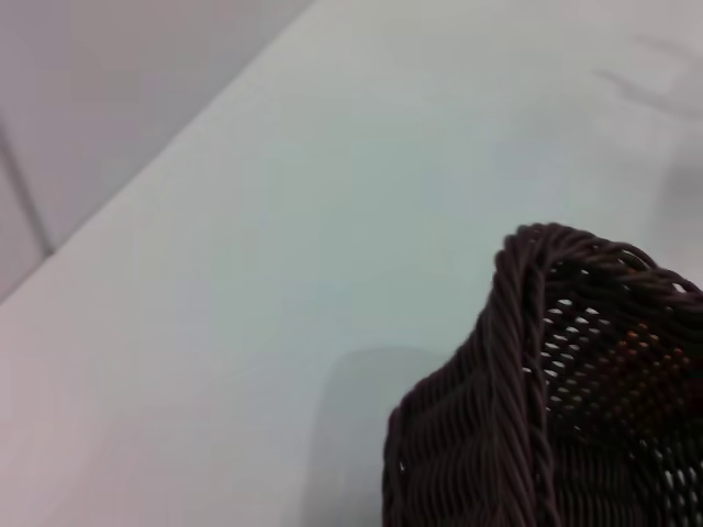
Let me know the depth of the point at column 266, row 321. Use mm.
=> It's 346 mm away.
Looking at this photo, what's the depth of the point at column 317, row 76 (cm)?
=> I'd estimate 46.7 cm.
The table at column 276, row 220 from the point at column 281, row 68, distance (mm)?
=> approx 139 mm
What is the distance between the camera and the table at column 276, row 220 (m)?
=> The table at column 276, row 220 sits about 0.387 m away.
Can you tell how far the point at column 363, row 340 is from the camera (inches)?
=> Estimated at 13.4 in.
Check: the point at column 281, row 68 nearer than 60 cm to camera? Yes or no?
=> Yes
